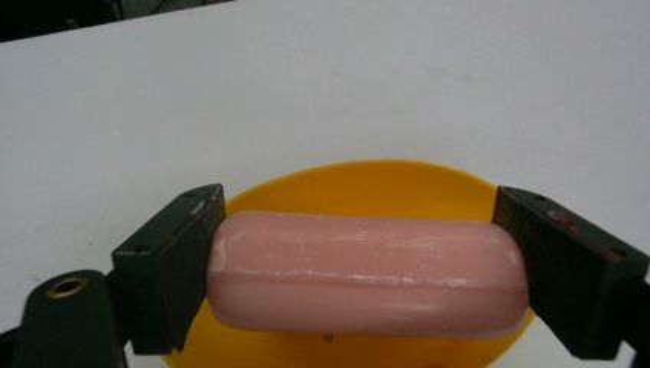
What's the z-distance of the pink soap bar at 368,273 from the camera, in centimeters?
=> Approximately 7.3 cm.
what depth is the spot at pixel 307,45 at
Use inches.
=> Approximately 9.0 in.
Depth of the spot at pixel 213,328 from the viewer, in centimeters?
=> Approximately 11.0 cm.
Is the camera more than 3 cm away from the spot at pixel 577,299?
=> Yes
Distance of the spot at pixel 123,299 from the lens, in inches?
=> The camera is 2.5 in from the spot at pixel 123,299.
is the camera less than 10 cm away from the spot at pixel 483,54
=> No
